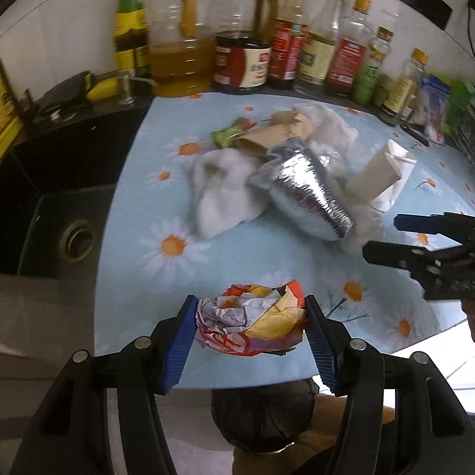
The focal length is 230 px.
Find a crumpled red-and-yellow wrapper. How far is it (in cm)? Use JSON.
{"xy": [251, 319], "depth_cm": 9.3}
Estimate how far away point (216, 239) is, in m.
0.205
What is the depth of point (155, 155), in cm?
24.6
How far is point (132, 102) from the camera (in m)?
0.305
